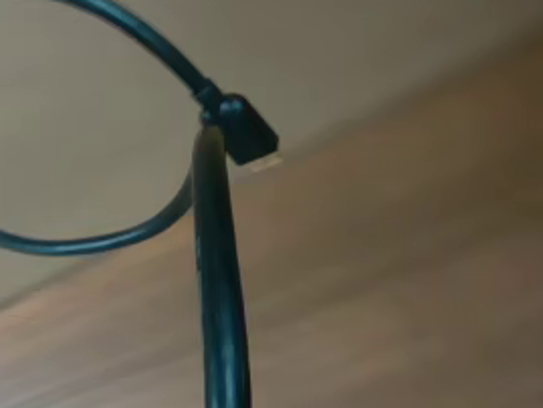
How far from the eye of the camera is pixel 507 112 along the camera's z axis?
0.498m

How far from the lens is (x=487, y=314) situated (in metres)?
0.430

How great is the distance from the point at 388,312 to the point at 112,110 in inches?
9.11

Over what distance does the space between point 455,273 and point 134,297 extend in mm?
243

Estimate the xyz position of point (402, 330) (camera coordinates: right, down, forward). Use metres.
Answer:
(0.087, 0.085, 0.442)

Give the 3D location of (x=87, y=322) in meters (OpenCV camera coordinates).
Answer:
(-0.148, 0.095, 0.514)

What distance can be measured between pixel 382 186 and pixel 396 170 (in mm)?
17

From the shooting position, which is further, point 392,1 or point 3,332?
point 3,332

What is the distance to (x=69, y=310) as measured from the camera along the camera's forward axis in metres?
0.524

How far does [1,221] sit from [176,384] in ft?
0.587

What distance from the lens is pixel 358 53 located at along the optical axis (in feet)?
1.574

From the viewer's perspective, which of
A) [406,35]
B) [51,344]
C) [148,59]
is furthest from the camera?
[51,344]

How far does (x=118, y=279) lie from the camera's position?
52.5cm

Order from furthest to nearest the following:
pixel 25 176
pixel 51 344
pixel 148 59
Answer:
pixel 51 344
pixel 25 176
pixel 148 59

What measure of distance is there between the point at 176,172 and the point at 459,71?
23.5 cm

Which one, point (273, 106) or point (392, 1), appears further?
point (273, 106)

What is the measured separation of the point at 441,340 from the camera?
431mm

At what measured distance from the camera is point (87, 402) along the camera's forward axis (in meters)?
0.480

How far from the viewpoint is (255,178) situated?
1.753 feet

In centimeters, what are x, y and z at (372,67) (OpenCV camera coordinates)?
(7.4, -10.1, 49.6)

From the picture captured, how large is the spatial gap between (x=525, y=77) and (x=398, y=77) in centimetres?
9.4

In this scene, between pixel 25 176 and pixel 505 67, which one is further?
pixel 505 67

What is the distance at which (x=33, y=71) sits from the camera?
0.390 metres
